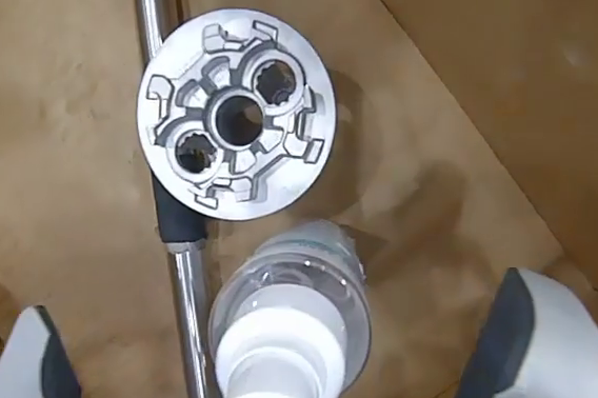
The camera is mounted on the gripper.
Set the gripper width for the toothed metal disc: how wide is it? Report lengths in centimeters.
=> approximately 6.1 cm
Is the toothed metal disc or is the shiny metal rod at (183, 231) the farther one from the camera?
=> the shiny metal rod
